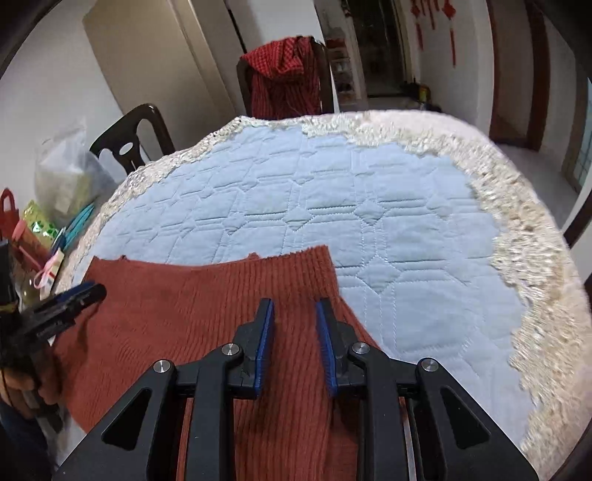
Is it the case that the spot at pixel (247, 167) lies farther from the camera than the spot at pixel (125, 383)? Yes
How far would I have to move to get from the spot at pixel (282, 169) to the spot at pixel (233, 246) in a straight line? 0.115 meters
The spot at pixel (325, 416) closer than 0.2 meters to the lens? Yes
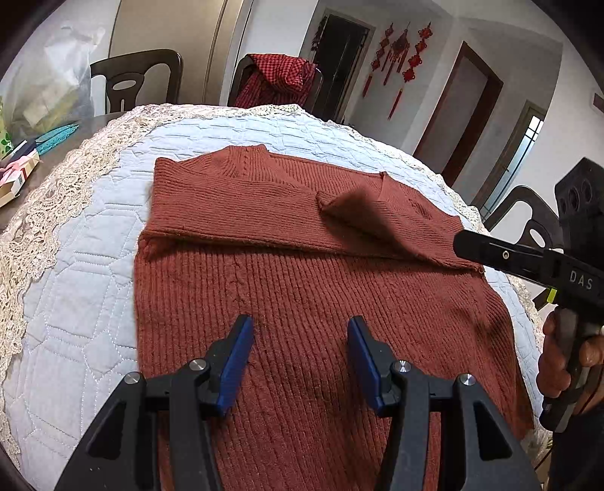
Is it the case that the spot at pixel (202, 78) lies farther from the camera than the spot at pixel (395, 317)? Yes
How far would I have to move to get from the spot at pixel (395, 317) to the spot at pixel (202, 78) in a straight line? 1.114 meters
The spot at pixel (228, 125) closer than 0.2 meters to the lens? No
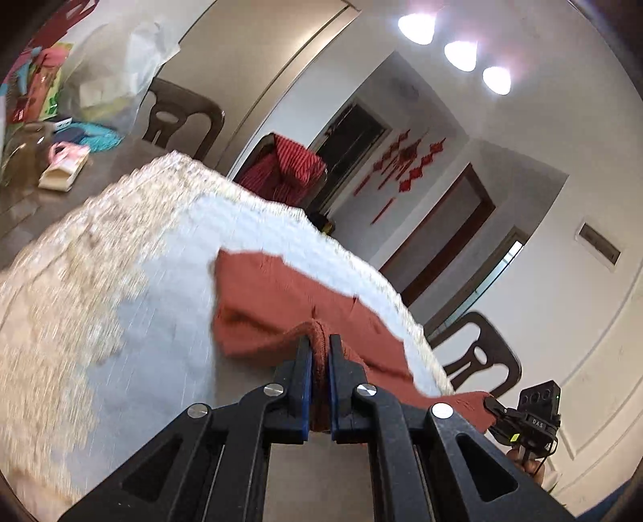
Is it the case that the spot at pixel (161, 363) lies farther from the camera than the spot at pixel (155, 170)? No
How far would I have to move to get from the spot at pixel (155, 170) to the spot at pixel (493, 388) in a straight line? 1.232 meters
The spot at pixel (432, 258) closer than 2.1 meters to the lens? No
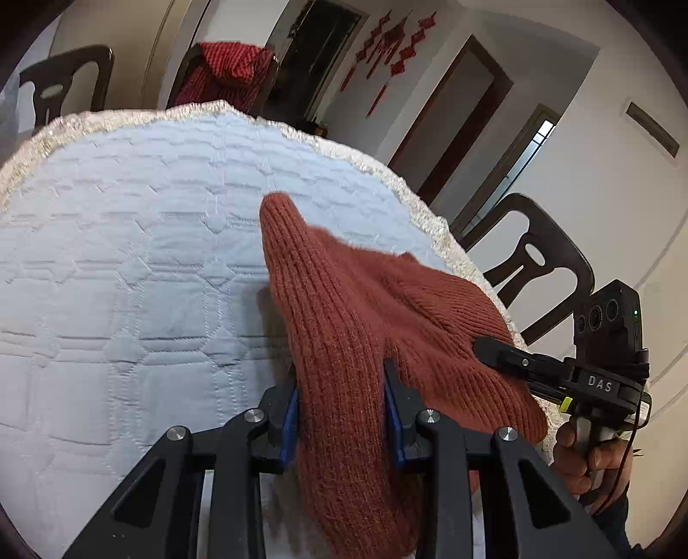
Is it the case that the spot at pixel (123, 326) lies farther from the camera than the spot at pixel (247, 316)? No
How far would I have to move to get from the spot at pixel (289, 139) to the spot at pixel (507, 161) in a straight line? 2.761 meters
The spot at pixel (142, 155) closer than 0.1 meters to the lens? No
